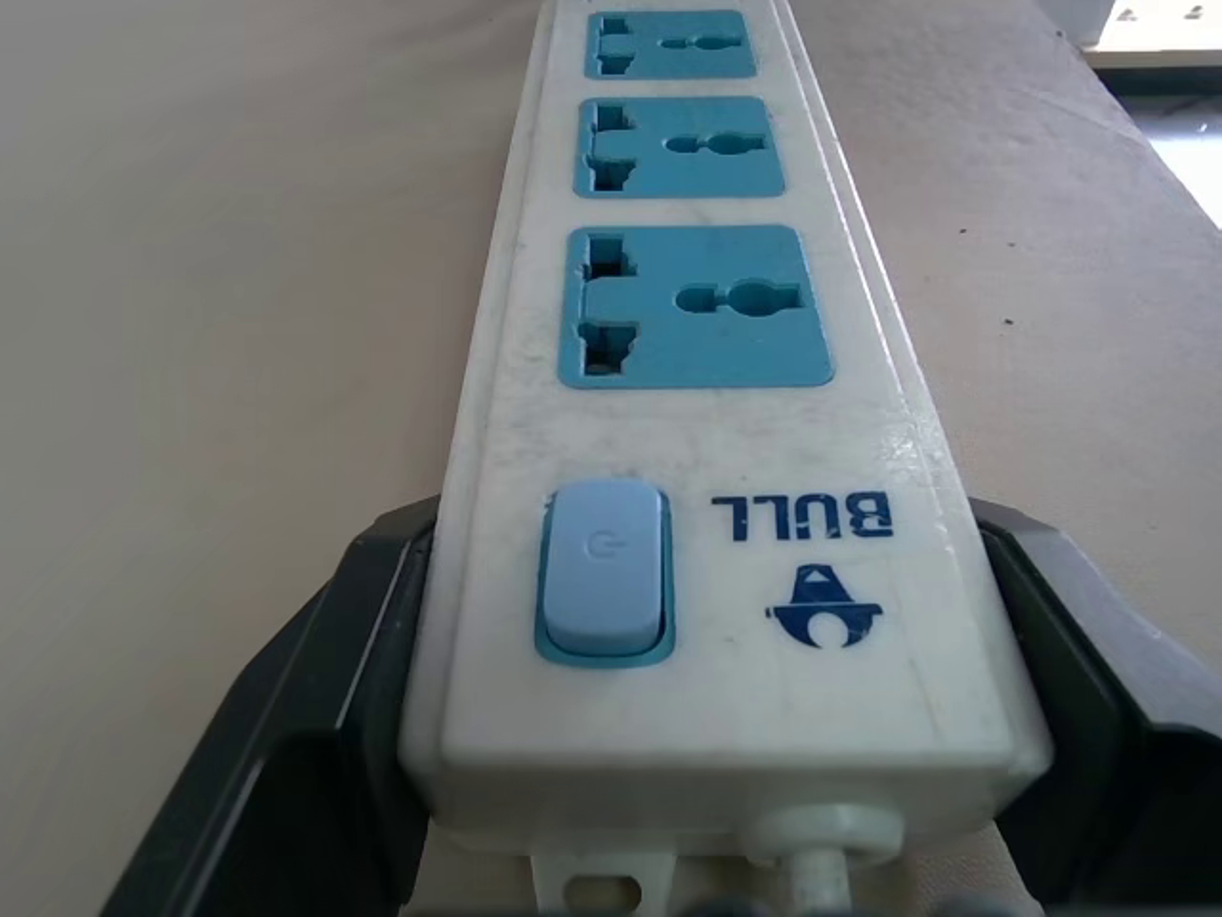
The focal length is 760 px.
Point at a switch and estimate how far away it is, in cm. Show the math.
Pixel: (604, 549)
Opposite edges: (545, 566), (663, 569)
Size in the image = sqrt((663 - 545)**2 + (569 - 566)**2) = 118 px
Physical size ~ 1.1 cm
Distance = focal length * physical size / size in the image = 760 * 1.1 / 118 = 7.1 cm
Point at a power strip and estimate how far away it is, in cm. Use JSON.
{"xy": [715, 631], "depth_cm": 6.8}
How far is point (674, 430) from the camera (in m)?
0.083
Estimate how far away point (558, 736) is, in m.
0.063
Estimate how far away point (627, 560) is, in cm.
7.0
